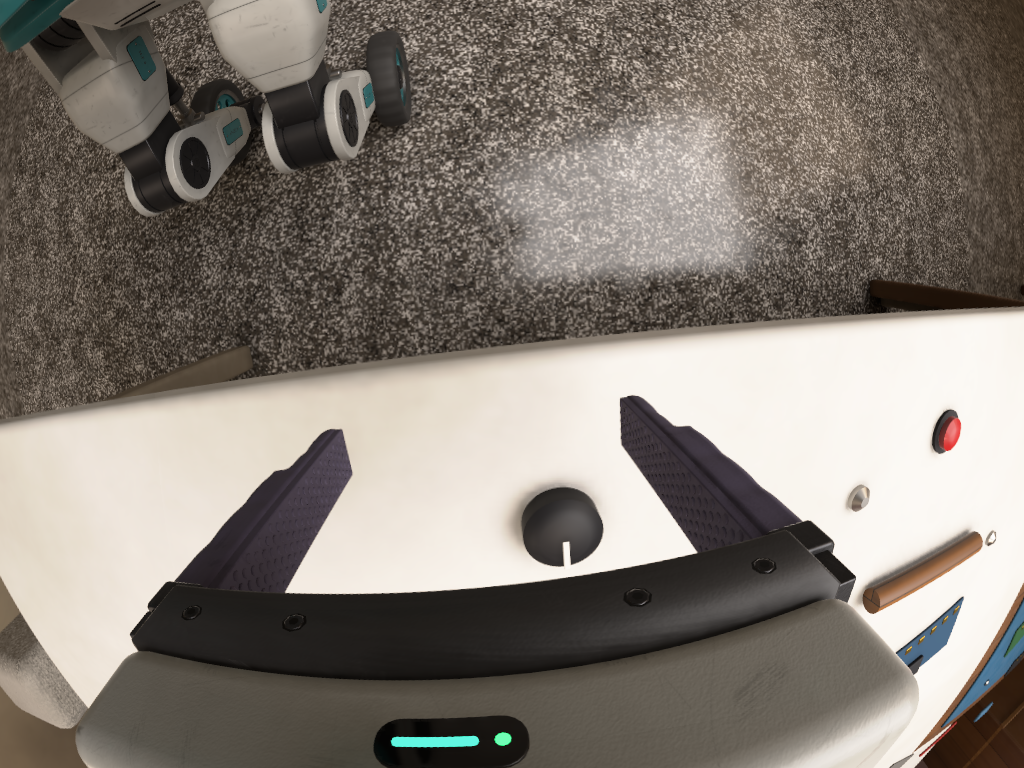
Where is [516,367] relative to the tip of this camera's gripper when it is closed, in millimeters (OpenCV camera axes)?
(16, -35, 61)

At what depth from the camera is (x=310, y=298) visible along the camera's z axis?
3.139 feet

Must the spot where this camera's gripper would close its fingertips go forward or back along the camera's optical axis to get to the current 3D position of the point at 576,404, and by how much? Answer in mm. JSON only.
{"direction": "forward", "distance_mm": 67}

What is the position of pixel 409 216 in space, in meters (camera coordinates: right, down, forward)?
(-0.223, -0.365, 0.926)

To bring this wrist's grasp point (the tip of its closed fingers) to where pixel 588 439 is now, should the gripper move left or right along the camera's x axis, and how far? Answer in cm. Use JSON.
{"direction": "right", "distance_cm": 6.2}

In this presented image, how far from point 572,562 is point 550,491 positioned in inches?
1.96

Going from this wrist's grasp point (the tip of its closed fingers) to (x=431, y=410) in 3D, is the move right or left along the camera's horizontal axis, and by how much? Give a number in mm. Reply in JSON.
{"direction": "left", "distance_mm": 35}

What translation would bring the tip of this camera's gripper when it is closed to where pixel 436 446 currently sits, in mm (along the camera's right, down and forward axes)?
(-33, 14, 69)

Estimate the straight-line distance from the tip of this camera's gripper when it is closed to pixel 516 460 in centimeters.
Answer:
8.0

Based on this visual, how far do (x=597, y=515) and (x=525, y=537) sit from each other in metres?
0.047

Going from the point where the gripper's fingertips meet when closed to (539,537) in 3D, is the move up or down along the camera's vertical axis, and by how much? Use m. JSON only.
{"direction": "down", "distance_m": 0.070}

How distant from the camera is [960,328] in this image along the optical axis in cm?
27.9

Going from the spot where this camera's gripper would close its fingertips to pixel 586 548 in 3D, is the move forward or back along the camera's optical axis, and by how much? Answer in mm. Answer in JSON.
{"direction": "forward", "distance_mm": 66}

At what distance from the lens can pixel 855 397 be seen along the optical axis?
0.286m

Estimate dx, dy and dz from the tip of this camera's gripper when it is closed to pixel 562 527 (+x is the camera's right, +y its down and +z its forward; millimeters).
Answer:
(44, 63, 60)

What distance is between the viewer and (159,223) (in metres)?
0.874

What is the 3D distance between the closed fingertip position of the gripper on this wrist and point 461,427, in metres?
0.069

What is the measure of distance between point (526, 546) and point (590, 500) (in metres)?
0.051

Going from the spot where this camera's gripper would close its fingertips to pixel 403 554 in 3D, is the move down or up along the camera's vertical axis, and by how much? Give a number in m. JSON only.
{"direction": "down", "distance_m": 0.094}

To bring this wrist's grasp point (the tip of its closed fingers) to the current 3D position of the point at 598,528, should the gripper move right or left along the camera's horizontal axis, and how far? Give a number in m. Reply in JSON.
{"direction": "right", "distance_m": 0.068}
